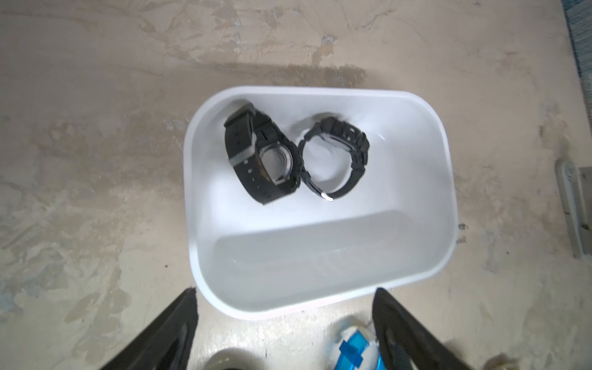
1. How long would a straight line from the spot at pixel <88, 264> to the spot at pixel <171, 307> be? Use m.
0.167
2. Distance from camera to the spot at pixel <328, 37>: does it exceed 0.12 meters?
Yes.
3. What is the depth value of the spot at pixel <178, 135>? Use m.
0.206
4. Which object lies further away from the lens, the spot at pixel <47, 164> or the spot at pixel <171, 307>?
spot at pixel <47, 164>
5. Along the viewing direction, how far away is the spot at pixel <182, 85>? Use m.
0.211
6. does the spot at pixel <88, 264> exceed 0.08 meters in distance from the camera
Yes.
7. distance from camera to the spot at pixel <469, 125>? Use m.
0.302
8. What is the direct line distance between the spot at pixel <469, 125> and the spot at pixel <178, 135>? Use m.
0.389
